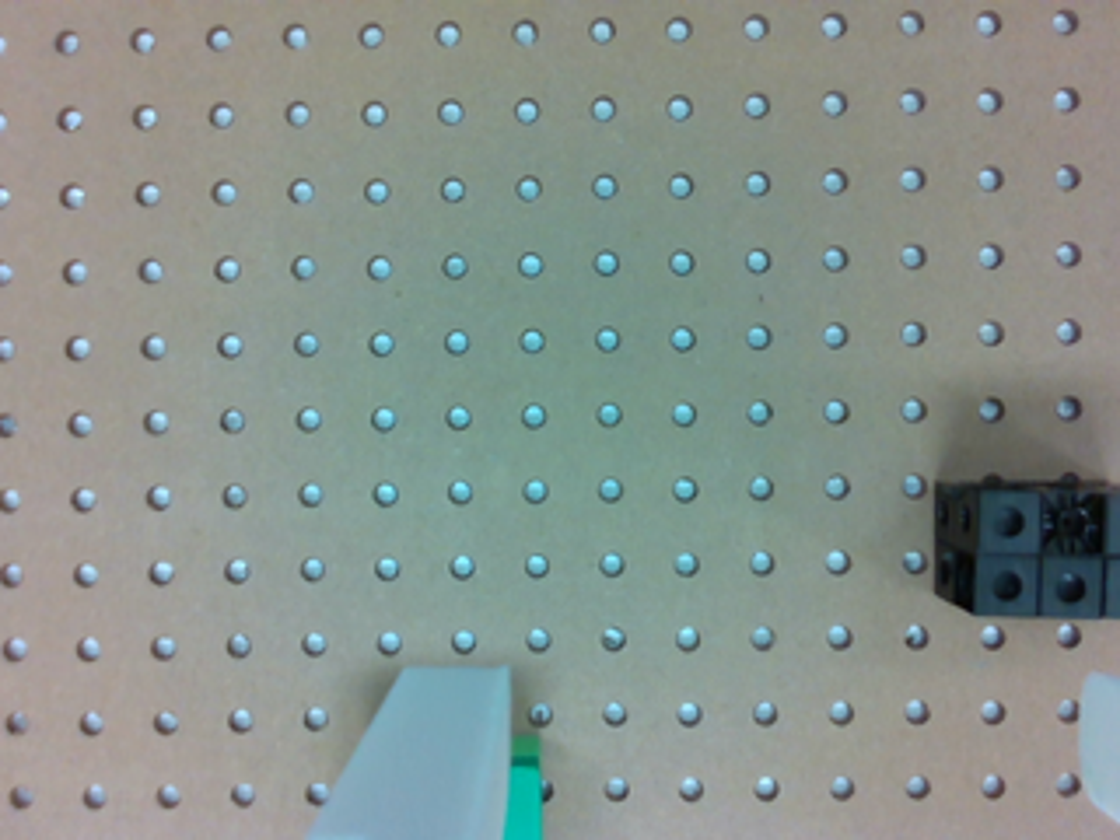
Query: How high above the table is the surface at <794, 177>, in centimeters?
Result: 0.0
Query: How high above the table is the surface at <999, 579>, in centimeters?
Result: 3.4
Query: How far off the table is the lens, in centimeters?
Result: 36.1
